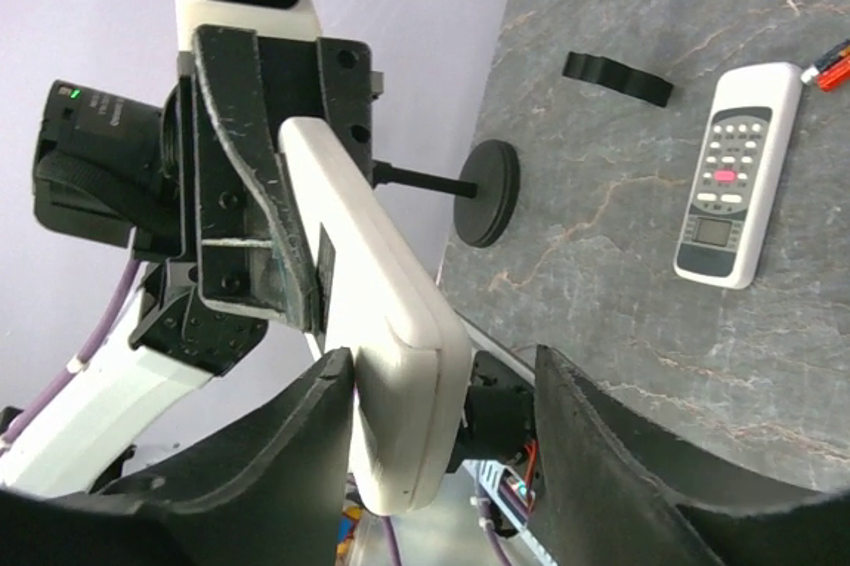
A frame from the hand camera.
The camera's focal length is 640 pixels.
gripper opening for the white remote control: 0.05 m
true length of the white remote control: 0.13 m
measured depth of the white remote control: 0.37 m
